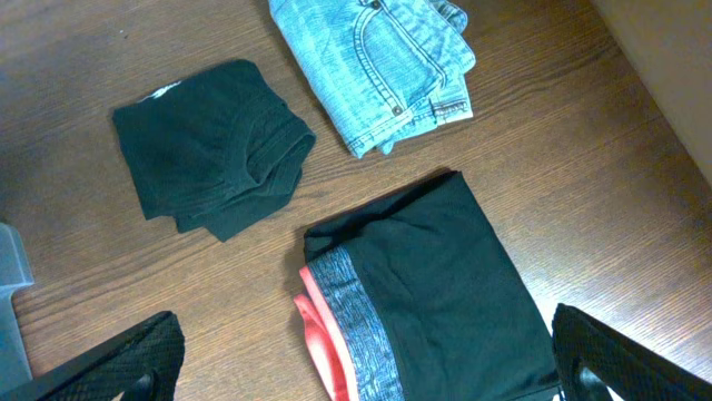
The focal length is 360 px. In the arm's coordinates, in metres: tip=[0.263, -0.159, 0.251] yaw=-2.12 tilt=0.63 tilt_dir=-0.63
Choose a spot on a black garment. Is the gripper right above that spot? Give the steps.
Black garment: pixel (216, 140)
Going straight down, the gripper lands at: (340, 289)
Offset right in the picture ≈ -0.117 m
Offset up in the picture ≈ 0.135 m
Picture right, in the arm's axes = (cos(yaw), sin(yaw)) = (cos(-2.12), sin(-2.12)) = (-0.522, -0.853)
Picture up, in the arm's axes = (-sin(yaw), cos(yaw)) = (0.853, -0.522)
Move = offset right × picture right + offset up × picture up = -0.117 × (-0.522, -0.853) + 0.135 × (0.853, -0.522) = (0.176, 0.029) m
Target = tip + move = (0.263, -0.159) + (0.176, 0.029) = (0.439, -0.130) m
Length of the move = √(0.176² + 0.029²) = 0.178 m
Lined up (within 0.02 m)? 0.178 ≥ 0.02, so no
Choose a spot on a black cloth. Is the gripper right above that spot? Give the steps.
Black cloth: pixel (438, 276)
Going straight down, the gripper lands at: (340, 289)
Offset right in the picture ≈ 0.092 m
Offset up in the picture ≈ 0.011 m
Picture right, in the arm's axes = (cos(yaw), sin(yaw)) = (cos(-2.12), sin(-2.12)) = (-0.522, -0.853)
Picture up, in the arm's axes = (-sin(yaw), cos(yaw)) = (0.853, -0.522)
Move = offset right × picture right + offset up × picture up = 0.092 × (-0.522, -0.853) + 0.011 × (0.853, -0.522) = (-0.039, -0.084) m
Target = tip + move = (0.263, -0.159) + (-0.039, -0.084) = (0.224, -0.243) m
Length of the move = √((-0.039)² + (-0.084)²) = 0.093 m
Lined up (within 0.02 m)? 0.093 ≥ 0.02, so no
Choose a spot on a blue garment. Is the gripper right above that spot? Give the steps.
Blue garment: pixel (384, 55)
Going straight down, the gripper lands at: (340, 289)
Offset right in the picture ≈ 0.041 m
Offset up in the picture ≈ 0.222 m
Picture right, in the arm's axes = (cos(yaw), sin(yaw)) = (cos(-2.12), sin(-2.12)) = (-0.522, -0.853)
Picture up, in the arm's axes = (-sin(yaw), cos(yaw)) = (0.853, -0.522)
Move = offset right × picture right + offset up × picture up = 0.041 × (-0.522, -0.853) + 0.222 × (0.853, -0.522) = (0.168, -0.151) m
Target = tip + move = (0.263, -0.159) + (0.168, -0.151) = (0.431, -0.310) m
Length of the move = √(0.168² + (-0.151)²) = 0.226 m
Lined up (within 0.02 m)? 0.226 ≥ 0.02, so no
